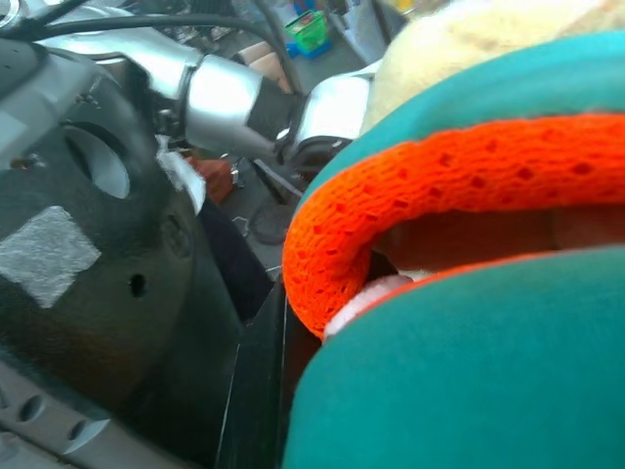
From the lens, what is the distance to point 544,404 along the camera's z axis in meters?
0.045

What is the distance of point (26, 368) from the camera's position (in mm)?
134

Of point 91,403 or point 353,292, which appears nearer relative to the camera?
point 353,292

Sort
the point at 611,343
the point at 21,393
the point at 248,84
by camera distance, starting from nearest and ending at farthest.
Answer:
the point at 611,343 < the point at 21,393 < the point at 248,84

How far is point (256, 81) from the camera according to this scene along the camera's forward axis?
0.909 ft

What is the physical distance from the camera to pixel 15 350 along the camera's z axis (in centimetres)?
13.0

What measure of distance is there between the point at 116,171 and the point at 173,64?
0.110m

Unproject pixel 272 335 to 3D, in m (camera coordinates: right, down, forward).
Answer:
(-0.006, 0.018, 0.067)

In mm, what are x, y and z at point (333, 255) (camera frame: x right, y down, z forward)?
(4, 3, 60)

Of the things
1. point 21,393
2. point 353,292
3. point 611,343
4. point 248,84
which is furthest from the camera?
point 248,84

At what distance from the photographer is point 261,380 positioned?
0.062 meters

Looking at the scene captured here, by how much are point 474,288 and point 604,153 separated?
0.077ft

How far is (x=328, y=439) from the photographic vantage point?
52mm

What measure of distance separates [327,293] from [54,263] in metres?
0.123

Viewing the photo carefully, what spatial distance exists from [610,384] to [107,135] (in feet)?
0.666

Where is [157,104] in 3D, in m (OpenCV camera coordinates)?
(-0.103, -0.089, 0.263)

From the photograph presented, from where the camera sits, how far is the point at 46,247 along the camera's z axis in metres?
0.139

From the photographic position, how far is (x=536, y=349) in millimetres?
47

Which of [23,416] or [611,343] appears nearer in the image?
[611,343]

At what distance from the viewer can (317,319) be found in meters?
0.066

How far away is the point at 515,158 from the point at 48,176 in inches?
6.25

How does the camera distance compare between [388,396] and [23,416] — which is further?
[23,416]
